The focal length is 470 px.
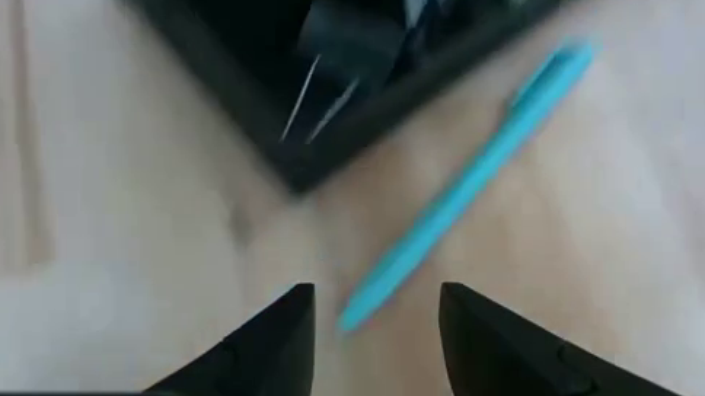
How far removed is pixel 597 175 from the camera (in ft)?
0.545

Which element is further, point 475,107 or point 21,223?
point 475,107

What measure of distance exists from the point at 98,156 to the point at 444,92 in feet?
0.378

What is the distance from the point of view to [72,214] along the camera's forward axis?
5.22 inches

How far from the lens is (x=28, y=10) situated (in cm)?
15.4

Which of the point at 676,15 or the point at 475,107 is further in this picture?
the point at 676,15

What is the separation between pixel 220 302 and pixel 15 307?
5.4 centimetres

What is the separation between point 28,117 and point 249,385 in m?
0.127

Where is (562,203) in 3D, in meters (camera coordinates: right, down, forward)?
(0.070, 0.002, 0.160)

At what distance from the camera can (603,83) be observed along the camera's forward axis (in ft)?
0.596

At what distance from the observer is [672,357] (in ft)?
0.480

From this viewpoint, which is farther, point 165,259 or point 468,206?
point 468,206

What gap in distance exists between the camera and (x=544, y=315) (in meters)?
0.145

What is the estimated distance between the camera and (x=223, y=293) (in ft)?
0.432

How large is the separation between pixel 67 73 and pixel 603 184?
181 millimetres

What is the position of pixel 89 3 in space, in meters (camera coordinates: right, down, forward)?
(-0.089, -0.066, 0.159)

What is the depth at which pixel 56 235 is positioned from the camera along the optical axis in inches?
5.11

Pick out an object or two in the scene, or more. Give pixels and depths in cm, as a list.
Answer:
- teal pen [459, 198]: 15.2 cm
